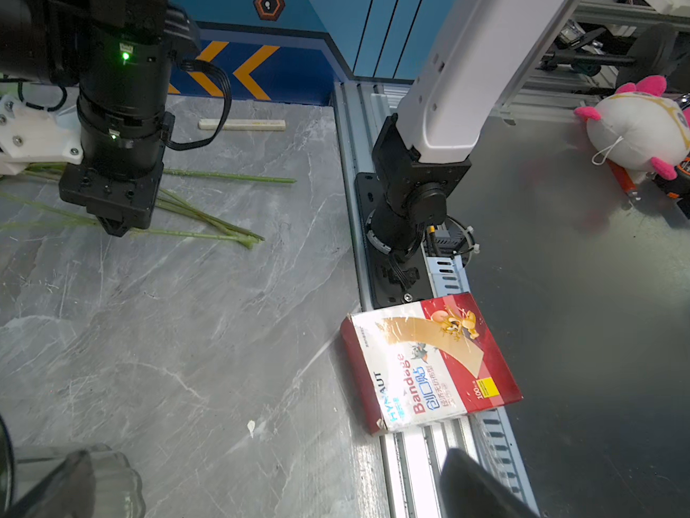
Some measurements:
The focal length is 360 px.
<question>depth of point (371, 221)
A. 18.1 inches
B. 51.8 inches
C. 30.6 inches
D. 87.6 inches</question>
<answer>A.</answer>
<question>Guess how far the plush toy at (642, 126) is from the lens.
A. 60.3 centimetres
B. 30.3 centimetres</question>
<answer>A.</answer>
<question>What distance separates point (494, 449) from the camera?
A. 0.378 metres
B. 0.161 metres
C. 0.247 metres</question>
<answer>A.</answer>
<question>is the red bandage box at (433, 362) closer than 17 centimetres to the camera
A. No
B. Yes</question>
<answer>A.</answer>
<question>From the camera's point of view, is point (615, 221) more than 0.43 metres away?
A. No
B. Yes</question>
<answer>B.</answer>
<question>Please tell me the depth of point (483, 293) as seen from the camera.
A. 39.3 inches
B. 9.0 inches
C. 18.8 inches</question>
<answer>C.</answer>
